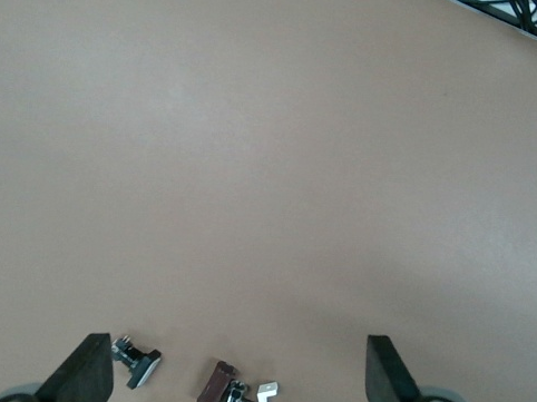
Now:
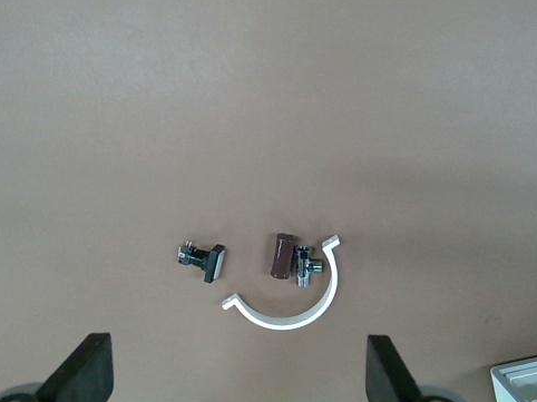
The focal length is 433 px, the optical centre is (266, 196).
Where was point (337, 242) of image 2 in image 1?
[274, 391]
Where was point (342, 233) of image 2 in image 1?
[282, 381]
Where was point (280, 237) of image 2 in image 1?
[219, 366]
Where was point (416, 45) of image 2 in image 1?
[411, 227]
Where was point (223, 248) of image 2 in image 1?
[159, 356]
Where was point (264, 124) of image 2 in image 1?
[244, 249]
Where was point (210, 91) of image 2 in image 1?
[203, 200]
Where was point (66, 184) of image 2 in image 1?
[29, 236]
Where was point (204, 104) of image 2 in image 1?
[193, 209]
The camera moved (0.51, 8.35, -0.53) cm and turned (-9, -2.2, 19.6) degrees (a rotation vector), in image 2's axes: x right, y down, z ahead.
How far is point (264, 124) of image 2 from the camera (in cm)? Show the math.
Same point in image 1: (244, 249)
Lens distortion: small
With the camera's turn undone = (244, 249) rotated by (9, 2.2, -19.6) degrees = (268, 183)
Shift in y = 183 − 124 = 59 px
Pixels from centre = 183 − 196 = -13 px
Depth = (focal length × move down − pixels from centre × move ahead) / shift = (433 × 8.35 − (-13) × (-0.53)) / 59 = (3615.55 − 6.89) / 59 = 3608.66 / 59 = 61.2 cm
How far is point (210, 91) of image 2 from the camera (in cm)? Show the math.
Same point in image 1: (203, 200)
Lens distortion: small
With the camera's turn undone = (203, 200) rotated by (9, 2.2, -19.6) degrees = (213, 151)
Shift in y = 151 − 91 = 60 px
Pixels from centre = 151 − 196 = -45 px
Depth = (focal length × move down − pixels from centre × move ahead) / shift = (433 × 8.35 − (-45) × (-0.53)) / 60 = (3615.55 − 23.85) / 60 = 3591.7 / 60 = 59.9 cm
